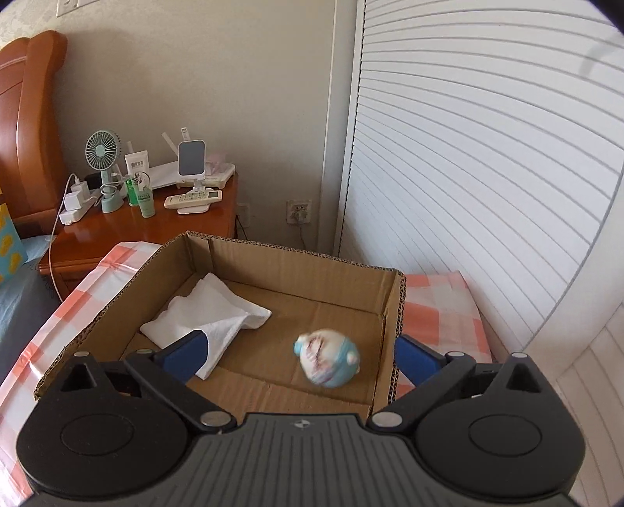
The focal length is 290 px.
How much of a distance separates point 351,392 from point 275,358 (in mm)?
79

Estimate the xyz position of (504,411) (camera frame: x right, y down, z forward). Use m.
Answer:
(0.048, 0.034, 0.050)

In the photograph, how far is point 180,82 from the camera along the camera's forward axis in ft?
2.117

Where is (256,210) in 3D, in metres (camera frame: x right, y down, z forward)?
(-0.151, -0.192, 0.968)

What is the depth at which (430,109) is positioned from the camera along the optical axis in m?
0.400

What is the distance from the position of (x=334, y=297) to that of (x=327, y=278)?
0.088ft

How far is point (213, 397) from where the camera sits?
0.223 metres

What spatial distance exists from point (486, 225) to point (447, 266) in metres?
0.114

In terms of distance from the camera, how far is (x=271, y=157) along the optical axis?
0.852 m

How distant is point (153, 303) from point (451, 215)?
0.423 metres

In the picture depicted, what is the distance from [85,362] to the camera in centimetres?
7.0

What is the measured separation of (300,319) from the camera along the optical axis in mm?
305

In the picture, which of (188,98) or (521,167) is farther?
(188,98)

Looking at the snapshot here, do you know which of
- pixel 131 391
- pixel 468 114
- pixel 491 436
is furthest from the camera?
pixel 468 114

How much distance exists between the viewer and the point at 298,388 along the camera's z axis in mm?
240

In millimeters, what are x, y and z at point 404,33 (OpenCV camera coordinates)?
(201, -456, 402)

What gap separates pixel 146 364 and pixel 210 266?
271mm

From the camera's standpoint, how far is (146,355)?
8.5 centimetres

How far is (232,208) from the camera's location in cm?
64.7

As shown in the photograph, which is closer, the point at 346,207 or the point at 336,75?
the point at 336,75

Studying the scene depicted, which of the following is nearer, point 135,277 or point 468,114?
point 135,277

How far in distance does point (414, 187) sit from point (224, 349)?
0.431 m

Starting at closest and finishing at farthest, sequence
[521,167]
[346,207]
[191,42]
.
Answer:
[521,167] < [191,42] < [346,207]
